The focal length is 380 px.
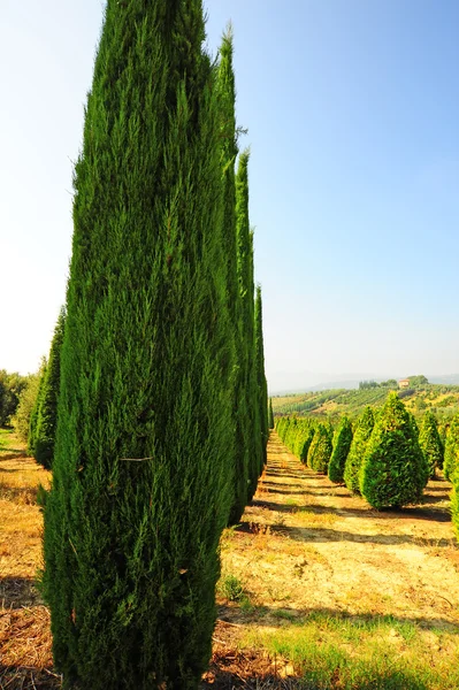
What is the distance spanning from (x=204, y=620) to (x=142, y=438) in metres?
1.35

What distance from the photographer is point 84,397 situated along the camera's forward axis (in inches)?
106

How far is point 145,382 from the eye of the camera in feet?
8.72

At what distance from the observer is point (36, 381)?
23.5 metres

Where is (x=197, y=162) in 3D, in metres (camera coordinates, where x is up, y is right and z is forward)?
(1.46, -0.26, 3.04)

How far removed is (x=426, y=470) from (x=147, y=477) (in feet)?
37.1

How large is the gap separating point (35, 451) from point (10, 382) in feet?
78.1

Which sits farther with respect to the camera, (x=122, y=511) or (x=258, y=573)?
(x=258, y=573)

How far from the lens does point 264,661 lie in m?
3.30

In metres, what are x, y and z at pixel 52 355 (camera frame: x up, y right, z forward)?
(-0.49, -7.98, 17.11)

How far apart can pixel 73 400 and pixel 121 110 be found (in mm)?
2224

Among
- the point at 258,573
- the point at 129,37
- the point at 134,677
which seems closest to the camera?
the point at 134,677

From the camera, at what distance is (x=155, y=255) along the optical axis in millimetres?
2809

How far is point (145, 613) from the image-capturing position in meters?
2.51

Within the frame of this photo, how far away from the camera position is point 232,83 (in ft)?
29.2

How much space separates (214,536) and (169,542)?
372mm

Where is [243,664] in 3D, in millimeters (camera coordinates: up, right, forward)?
(-2758, 119, 3283)

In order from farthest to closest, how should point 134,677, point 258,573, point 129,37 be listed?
1. point 258,573
2. point 129,37
3. point 134,677

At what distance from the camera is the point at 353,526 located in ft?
31.0

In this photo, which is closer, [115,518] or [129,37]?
[115,518]

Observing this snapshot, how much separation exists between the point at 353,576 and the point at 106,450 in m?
5.31

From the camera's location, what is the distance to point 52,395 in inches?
661
